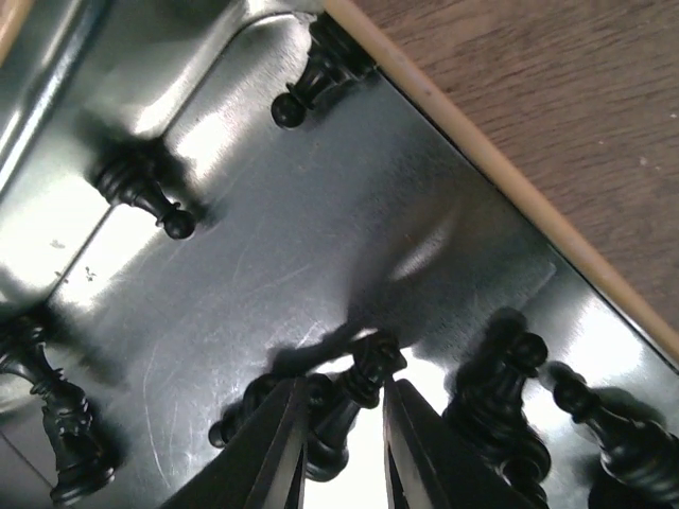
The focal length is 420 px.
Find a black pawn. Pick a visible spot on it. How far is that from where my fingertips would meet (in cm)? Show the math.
Where the fingertips would meet: at (344, 403), depth ~ 9.5 cm
Black pawn: at (337, 60), depth ~ 8.7 cm
Ahead = object depth - fingertip depth = 8.7 - 9.5 = -0.8 cm
Right of the fingertips ~ -0.1 cm
Down from the fingertips ~ -7.5 cm
Straight-line distance = sqrt(ahead**2 + right**2 + down**2) = sqrt((-0.8)**2 + (-0.1)**2 + (-7.5)**2) = 7.5 cm
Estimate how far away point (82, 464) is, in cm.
13.2
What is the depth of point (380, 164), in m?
0.101
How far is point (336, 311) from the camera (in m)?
0.112
